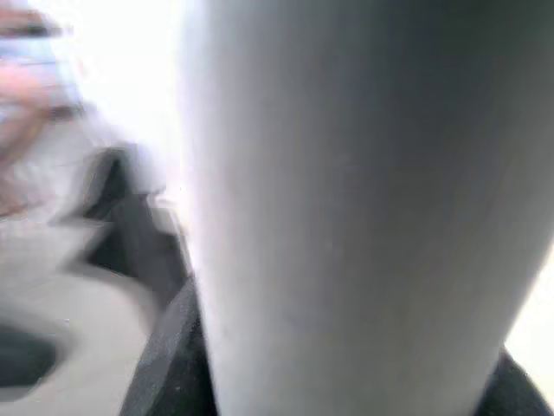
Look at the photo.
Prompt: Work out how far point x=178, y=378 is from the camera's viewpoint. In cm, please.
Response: About 6.4 centimetres

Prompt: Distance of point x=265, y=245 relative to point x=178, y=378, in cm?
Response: About 3.0 centimetres

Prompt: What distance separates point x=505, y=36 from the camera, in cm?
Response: About 4.6 centimetres

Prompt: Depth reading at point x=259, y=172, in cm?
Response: About 5.5 centimetres

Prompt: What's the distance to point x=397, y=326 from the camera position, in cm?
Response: About 6.1 centimetres

